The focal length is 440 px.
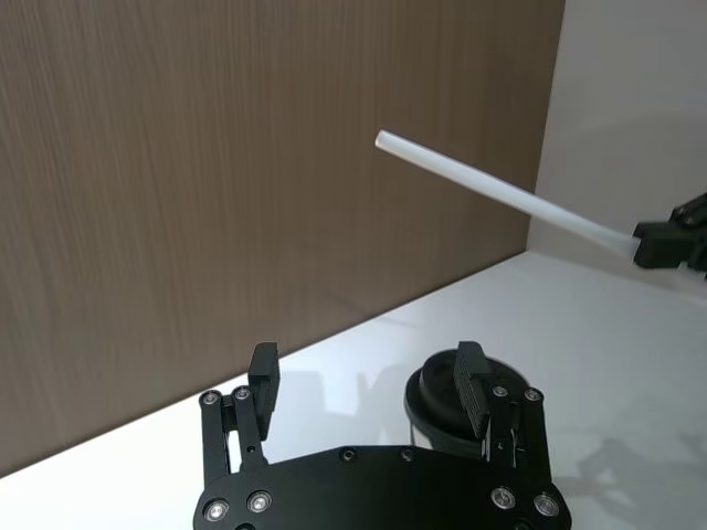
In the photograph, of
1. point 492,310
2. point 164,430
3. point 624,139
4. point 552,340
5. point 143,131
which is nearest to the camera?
point 143,131

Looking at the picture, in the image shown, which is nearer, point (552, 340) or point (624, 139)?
point (552, 340)

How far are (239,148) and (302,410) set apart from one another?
0.24m

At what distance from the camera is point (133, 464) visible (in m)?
0.35

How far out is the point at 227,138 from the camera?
0.38 metres

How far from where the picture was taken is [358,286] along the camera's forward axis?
0.54 metres

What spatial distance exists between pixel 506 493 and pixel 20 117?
0.34m

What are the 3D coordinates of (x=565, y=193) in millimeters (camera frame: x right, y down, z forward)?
(386, -134, 786)

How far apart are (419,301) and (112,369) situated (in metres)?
0.36

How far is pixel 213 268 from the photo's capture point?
15.89 inches

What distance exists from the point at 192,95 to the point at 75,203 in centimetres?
12.2

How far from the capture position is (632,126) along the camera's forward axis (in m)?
0.67

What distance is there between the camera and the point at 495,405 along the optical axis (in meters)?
0.15

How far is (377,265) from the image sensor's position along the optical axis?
553 millimetres

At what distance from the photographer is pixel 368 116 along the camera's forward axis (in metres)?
0.47

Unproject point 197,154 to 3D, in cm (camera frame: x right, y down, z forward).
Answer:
(-13.0, -9.5, 36.3)

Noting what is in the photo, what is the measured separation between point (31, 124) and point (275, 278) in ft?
0.79

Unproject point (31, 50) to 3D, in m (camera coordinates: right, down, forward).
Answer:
(-0.205, -0.139, 0.275)

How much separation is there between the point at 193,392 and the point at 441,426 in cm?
26.4

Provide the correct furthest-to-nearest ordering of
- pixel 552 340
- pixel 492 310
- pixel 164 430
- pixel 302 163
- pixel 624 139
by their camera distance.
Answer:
pixel 624 139, pixel 492 310, pixel 552 340, pixel 302 163, pixel 164 430

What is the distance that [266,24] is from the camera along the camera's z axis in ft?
1.21

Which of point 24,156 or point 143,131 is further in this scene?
point 143,131

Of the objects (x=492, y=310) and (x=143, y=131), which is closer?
(x=143, y=131)
